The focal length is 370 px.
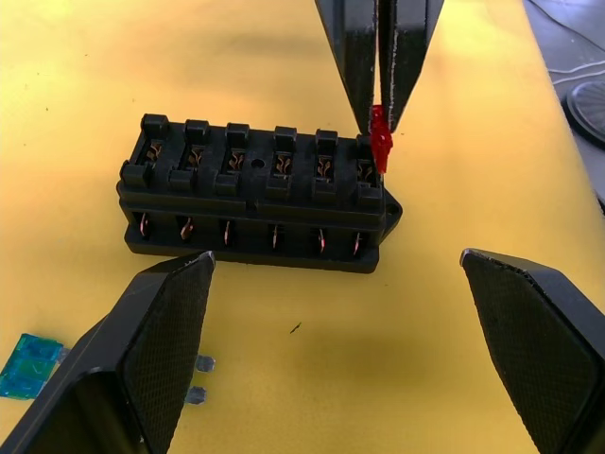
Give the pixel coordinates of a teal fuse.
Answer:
[29,362]

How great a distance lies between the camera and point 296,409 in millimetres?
115

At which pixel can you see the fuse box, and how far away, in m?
[255, 194], 0.129 m

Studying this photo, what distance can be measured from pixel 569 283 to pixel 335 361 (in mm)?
73

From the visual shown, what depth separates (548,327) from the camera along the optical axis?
68 mm

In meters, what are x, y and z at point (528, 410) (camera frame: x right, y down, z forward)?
(0.046, 0.037, 0.074)

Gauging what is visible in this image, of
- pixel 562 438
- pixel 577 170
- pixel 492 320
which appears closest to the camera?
pixel 562 438

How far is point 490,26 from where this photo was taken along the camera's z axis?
0.240 m

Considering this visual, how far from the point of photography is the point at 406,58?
0.097 meters

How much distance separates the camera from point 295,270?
14.3 centimetres

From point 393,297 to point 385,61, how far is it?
7.9 centimetres

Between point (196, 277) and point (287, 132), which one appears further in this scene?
point (287, 132)

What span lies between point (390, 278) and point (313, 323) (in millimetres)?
34

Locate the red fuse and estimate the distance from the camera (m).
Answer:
(380, 140), 0.119 m

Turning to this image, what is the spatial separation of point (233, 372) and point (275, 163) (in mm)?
74

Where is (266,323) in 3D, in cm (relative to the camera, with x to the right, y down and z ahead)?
(-1.2, 3.3, 13.1)

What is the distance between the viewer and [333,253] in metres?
0.136

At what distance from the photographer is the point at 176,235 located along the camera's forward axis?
141mm

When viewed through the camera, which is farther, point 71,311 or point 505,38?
point 505,38

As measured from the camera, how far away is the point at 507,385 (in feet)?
0.269
